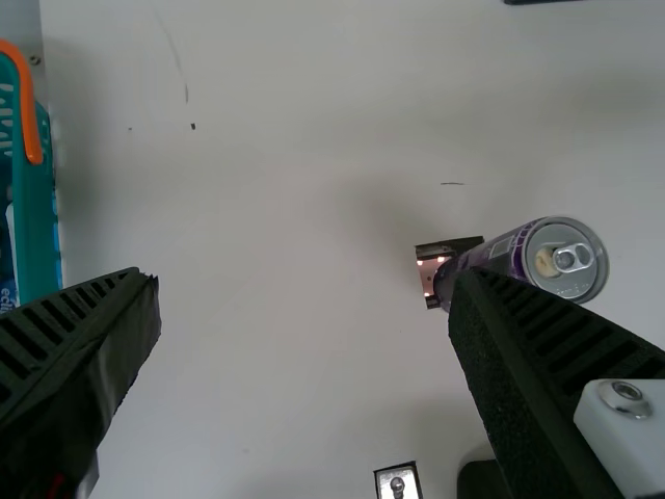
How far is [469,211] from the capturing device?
0.40 metres

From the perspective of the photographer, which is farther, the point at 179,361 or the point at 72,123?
the point at 72,123

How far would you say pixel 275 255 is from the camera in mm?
371

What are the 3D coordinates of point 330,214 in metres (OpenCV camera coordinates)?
(-0.002, -0.027, 0.384)

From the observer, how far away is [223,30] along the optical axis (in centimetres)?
40.9

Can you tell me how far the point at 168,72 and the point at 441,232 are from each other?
0.31 metres

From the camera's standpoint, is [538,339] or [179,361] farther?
[179,361]

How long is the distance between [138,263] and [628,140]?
51.3 cm

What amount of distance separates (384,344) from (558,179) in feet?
0.82

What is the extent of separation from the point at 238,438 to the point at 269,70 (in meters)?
0.34

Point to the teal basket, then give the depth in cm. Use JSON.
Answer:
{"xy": [37, 238], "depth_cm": 31.2}

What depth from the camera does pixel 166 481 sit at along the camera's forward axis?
326 millimetres

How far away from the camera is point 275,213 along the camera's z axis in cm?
37.9

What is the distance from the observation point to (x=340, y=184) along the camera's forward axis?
391 mm

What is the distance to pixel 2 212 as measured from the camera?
36.3 cm

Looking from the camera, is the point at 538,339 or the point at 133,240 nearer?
the point at 538,339

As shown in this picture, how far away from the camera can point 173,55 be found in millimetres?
398

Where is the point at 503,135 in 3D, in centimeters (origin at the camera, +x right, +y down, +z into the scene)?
(17.7, -11.2, 41.9)
